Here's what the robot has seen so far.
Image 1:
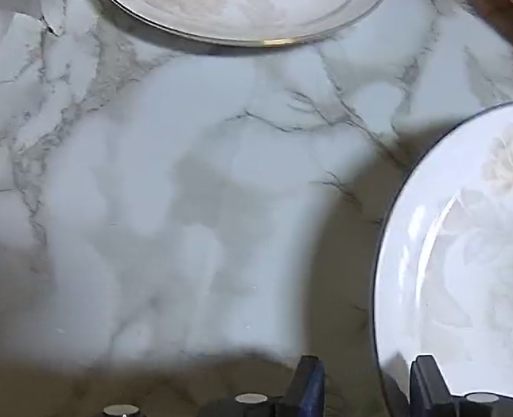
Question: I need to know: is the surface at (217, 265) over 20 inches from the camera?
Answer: no

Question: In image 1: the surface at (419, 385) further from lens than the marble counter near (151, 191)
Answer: no

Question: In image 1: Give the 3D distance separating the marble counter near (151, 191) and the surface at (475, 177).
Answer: ~4.6 inches

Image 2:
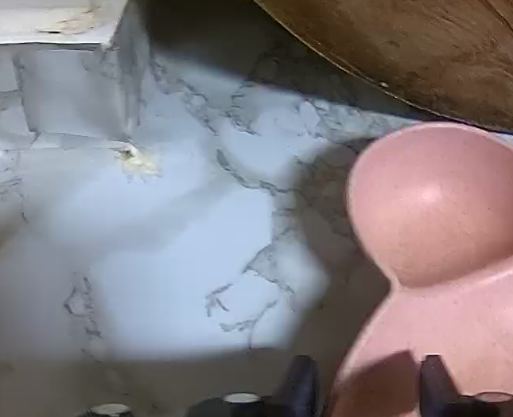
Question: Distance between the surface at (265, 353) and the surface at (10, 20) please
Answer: Close to 5.4 inches.

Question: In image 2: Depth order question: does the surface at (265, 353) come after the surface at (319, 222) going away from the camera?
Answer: no

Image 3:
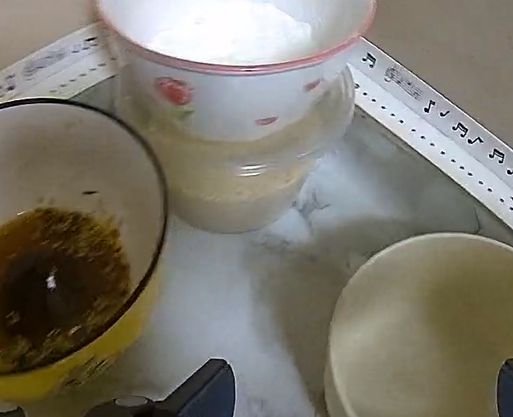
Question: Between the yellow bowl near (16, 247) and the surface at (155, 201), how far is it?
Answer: The distance is about 3.6 inches.

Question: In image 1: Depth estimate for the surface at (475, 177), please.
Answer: Around 7.7 inches.

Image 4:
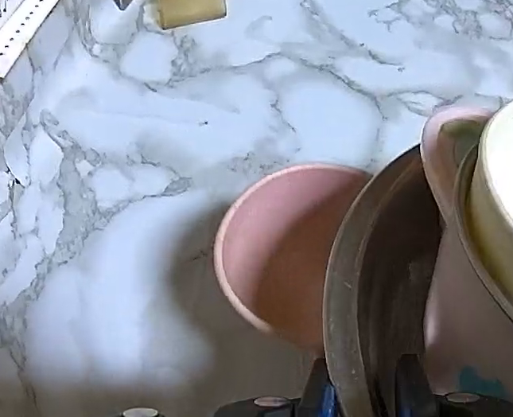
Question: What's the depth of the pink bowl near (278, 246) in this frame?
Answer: Estimated at 8.3 inches.

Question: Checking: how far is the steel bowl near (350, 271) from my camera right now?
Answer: Close to 5.8 inches.

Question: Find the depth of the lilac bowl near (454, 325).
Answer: Close to 5.3 inches.

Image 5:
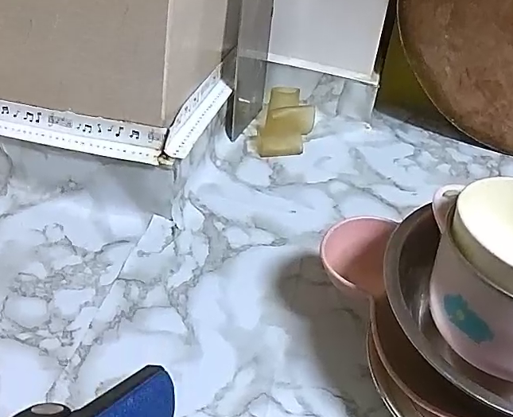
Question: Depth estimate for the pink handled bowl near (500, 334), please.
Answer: It's 11.4 inches away.

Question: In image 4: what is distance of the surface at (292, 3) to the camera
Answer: 15.6 inches.

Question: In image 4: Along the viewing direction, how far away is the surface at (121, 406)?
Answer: Maybe 8.7 inches.

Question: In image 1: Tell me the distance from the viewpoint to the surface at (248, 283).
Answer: The depth is 8.1 inches.

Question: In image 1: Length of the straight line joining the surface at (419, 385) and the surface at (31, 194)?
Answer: Roughly 6.3 inches in a straight line.

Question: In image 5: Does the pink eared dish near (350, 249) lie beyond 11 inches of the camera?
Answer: yes

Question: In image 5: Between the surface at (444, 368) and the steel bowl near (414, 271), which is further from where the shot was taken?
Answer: Probably the steel bowl near (414, 271).

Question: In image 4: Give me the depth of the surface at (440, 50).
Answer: Around 14.8 inches.

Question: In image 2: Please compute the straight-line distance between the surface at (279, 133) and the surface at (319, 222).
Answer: Estimated: 1.7 inches.

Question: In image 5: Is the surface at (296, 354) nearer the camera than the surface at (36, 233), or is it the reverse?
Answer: The surface at (296, 354) is closest.

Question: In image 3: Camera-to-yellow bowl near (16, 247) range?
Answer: Its depth is about 10.9 inches.

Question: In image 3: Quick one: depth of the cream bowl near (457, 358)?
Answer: Approximately 10.3 inches.

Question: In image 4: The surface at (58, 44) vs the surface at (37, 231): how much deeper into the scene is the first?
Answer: 2.0 inches, approximately.

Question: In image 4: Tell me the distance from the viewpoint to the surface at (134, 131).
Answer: 12.3 inches, roughly.

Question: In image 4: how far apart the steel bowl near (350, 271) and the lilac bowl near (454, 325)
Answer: Best guess: 1.2 inches.

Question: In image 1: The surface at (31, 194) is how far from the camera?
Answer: 8.5 inches.

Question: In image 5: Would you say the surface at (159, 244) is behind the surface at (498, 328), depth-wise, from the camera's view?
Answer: yes

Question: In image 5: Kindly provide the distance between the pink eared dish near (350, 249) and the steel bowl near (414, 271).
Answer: They're about 2.1 inches apart.

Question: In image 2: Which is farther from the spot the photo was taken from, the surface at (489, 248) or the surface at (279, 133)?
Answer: The surface at (279, 133), I'd say.

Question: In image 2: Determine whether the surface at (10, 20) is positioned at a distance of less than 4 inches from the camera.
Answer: no

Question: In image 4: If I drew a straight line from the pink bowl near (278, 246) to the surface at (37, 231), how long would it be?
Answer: roughly 5.0 inches

